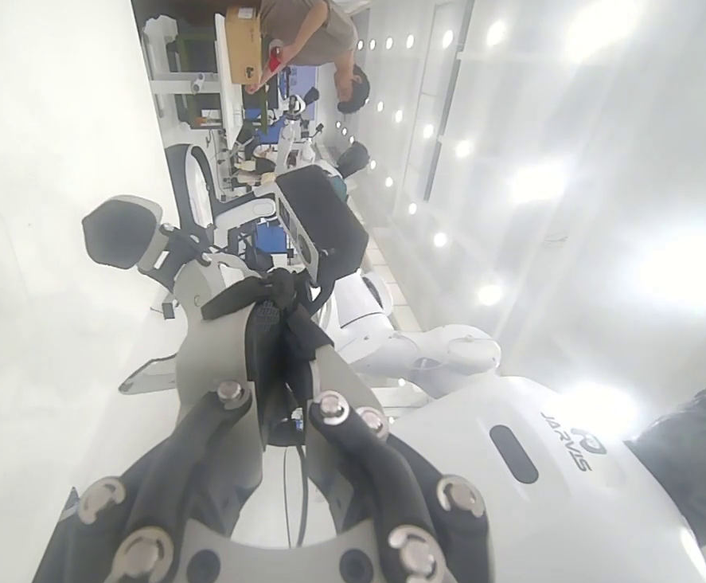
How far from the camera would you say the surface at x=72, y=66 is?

The camera depth at the surface at x=72, y=66 is 36.2 cm.

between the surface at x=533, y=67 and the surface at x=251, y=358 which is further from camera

Depth comparison of the surface at x=533, y=67 and the surface at x=251, y=358: the farther is the surface at x=533, y=67.

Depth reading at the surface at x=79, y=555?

Seen from the camera, the surface at x=79, y=555 lies at a depth of 5.4 cm.

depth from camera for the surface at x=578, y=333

The surface at x=578, y=333 is at a depth of 456.3 cm.

